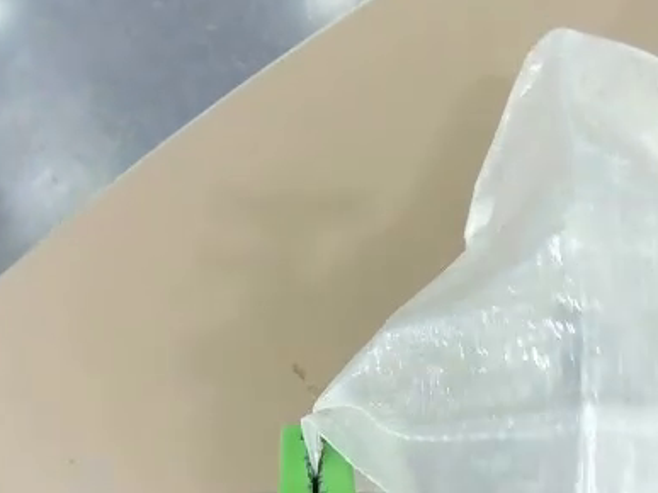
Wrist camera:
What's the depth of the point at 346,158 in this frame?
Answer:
Its depth is about 36.8 centimetres.
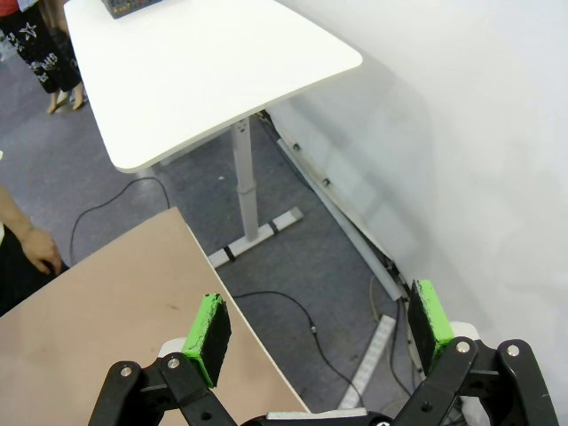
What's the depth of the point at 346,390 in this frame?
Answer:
Its depth is about 106.2 centimetres.
